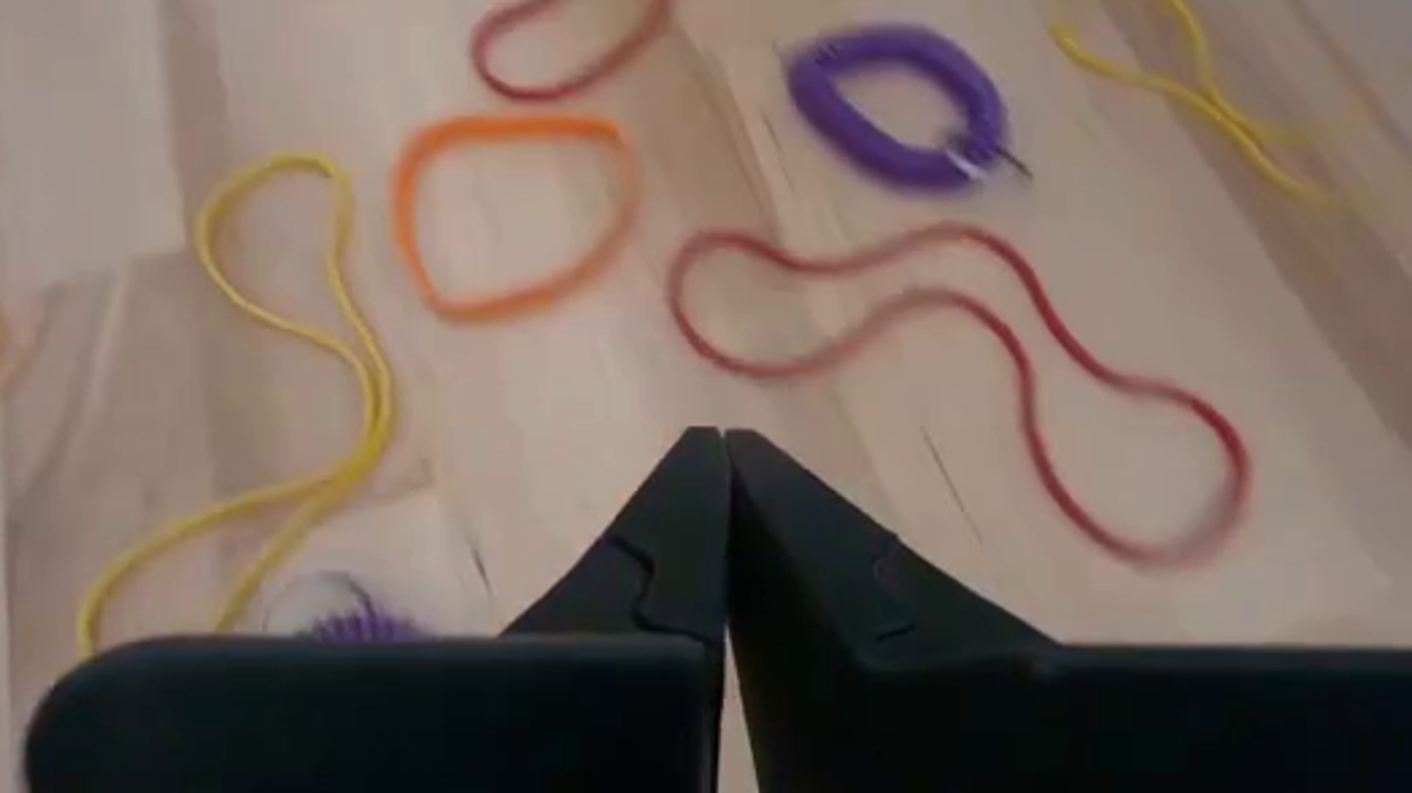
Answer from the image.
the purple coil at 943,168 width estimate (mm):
47
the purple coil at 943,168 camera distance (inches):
9
